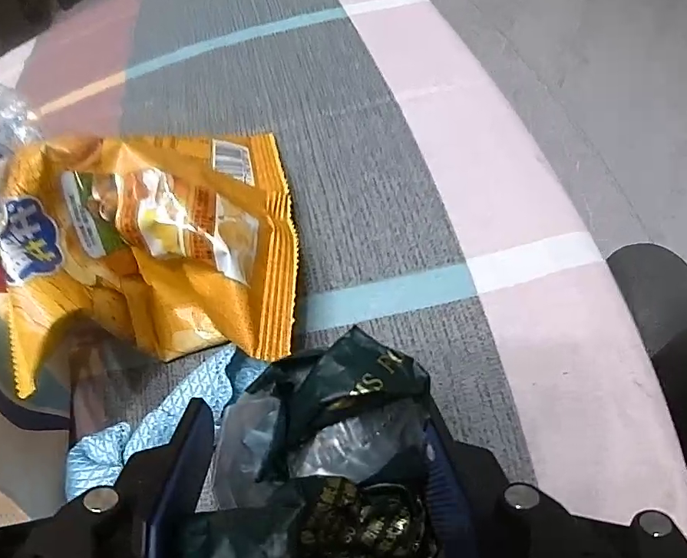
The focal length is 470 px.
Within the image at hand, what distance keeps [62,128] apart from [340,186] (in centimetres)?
20.1

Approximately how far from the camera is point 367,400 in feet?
0.33

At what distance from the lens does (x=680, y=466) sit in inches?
5.08

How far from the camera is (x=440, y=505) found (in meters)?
0.09

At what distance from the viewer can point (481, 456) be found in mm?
89

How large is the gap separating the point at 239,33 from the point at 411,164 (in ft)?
0.54

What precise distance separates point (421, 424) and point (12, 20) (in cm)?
181.4

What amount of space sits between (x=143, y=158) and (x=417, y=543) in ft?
0.45

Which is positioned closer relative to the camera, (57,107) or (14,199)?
(14,199)

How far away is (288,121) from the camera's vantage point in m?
0.23

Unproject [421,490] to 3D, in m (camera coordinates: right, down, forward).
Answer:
(0.018, 0.046, 0.096)

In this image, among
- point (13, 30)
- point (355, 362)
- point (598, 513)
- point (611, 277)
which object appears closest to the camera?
point (355, 362)

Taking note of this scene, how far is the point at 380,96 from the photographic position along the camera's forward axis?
0.23 meters

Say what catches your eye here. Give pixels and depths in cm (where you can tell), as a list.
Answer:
- dark green wrapper (322, 481)
- striped carpet (513, 113): 21.5 cm

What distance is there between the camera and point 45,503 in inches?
4.77

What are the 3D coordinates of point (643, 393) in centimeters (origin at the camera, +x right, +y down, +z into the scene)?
(11.1, 4.1, 14.5)

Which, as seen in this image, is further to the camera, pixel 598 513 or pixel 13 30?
pixel 13 30

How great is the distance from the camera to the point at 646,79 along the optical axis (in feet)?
2.63
